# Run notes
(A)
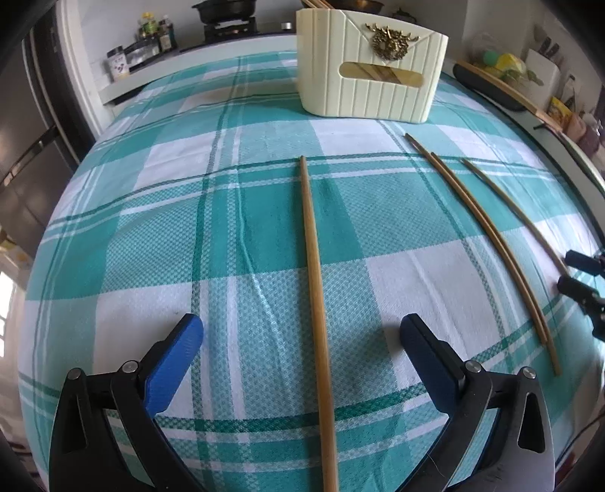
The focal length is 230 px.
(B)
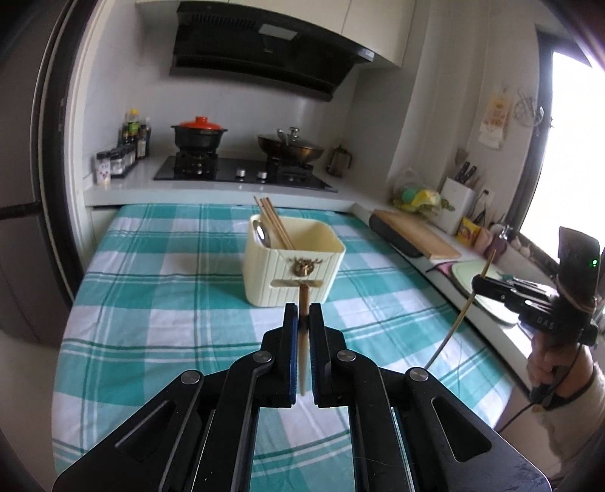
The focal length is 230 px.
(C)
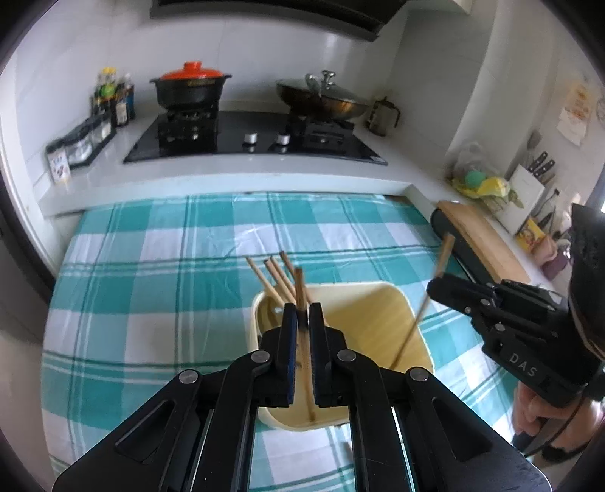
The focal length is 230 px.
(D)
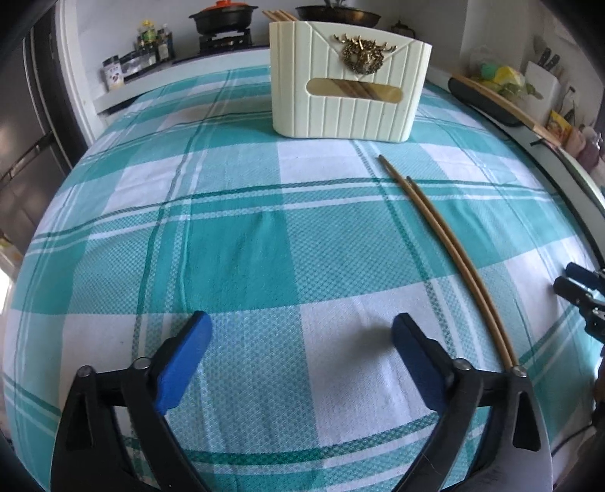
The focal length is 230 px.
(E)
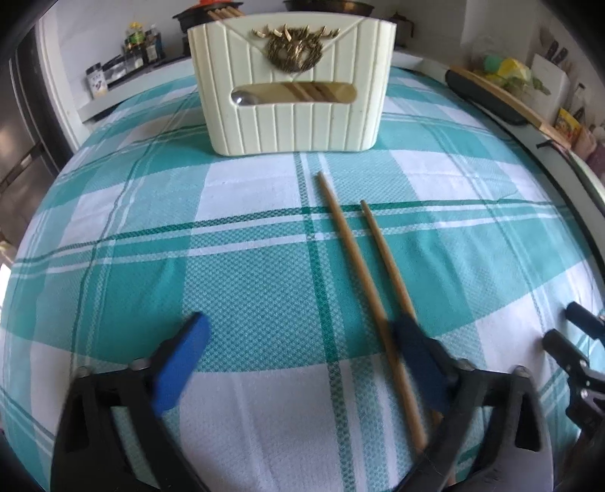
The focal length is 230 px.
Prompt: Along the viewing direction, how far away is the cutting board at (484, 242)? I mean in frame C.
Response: 460 millimetres

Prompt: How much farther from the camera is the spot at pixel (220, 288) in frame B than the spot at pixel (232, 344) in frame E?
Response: 316 millimetres

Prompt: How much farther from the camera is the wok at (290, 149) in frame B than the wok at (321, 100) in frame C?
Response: 352 millimetres

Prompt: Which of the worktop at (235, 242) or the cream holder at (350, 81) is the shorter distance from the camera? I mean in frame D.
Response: The worktop

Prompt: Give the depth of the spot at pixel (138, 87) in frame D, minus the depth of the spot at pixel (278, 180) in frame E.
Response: 229 millimetres

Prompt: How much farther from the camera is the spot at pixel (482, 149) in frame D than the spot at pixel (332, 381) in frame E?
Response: 160 millimetres

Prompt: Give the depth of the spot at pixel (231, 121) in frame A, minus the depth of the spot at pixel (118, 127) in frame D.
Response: -76 millimetres

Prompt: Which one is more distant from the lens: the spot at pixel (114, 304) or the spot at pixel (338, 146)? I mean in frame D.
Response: The spot at pixel (338, 146)

